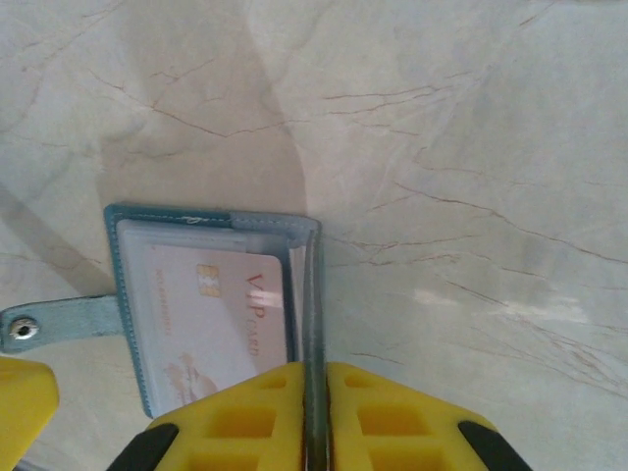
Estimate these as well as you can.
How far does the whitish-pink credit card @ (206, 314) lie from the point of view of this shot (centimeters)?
13.2

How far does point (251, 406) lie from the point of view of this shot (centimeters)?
7.0

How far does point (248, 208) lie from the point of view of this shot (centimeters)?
13.2

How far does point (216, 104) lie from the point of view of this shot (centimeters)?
12.5

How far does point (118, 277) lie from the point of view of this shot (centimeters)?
15.7

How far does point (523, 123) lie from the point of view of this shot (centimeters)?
9.5

